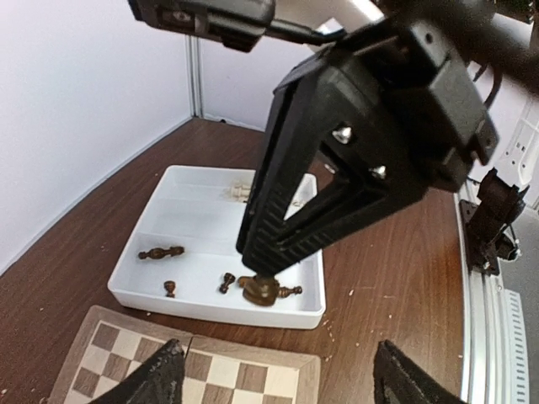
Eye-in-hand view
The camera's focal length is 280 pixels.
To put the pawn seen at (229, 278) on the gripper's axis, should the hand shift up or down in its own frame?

down

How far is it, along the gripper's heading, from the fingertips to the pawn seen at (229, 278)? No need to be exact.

~23 cm

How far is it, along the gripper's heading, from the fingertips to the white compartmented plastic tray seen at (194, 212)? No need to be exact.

~35 cm

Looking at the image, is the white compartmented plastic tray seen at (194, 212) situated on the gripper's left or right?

left

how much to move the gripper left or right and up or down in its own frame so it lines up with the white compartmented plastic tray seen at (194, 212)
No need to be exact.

14 cm left, then 11 cm down

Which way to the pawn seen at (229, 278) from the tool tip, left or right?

left

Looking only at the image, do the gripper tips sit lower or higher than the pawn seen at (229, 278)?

lower

